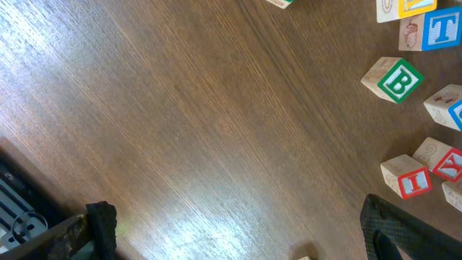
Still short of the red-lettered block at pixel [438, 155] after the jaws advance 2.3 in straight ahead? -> Yes
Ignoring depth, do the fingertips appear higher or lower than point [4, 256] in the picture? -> Higher
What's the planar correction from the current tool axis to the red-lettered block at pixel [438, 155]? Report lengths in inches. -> Right by 8.3 in, then down by 2.2 in
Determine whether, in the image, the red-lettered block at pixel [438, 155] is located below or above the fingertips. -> Above
